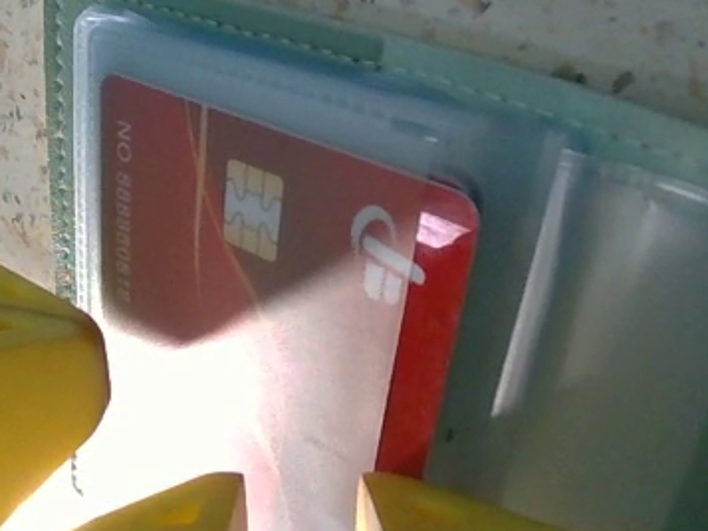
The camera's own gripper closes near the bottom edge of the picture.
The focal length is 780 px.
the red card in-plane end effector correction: Left by 0 inches, up by 1 inch.
